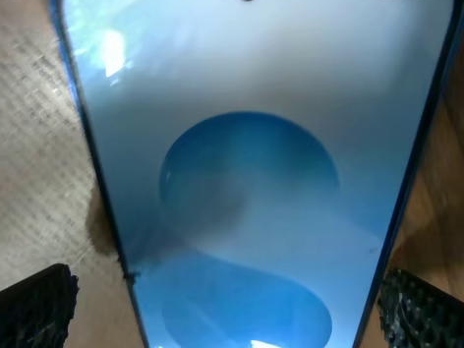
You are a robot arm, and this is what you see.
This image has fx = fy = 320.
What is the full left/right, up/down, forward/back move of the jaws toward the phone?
Right 0.6 cm, up 5.6 cm and back 0.2 cm
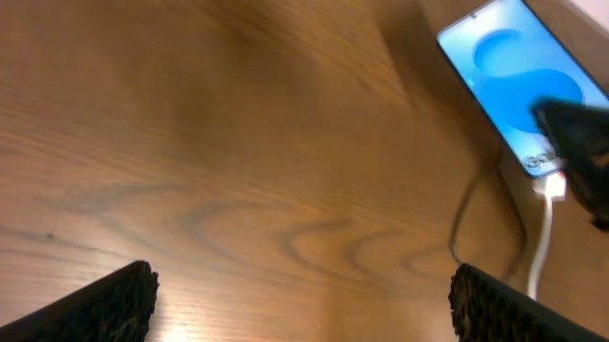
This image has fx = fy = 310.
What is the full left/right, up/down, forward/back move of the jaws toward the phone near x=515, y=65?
Right 17.2 cm, up 4.0 cm and forward 19.4 cm
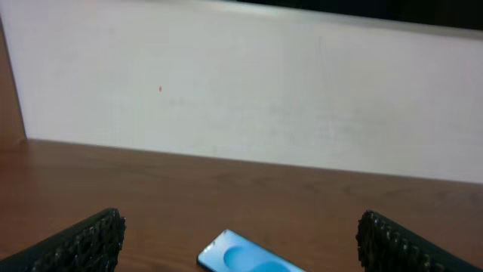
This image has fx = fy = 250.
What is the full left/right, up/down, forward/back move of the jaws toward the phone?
Left 1.5 cm, down 22.8 cm and forward 16.5 cm
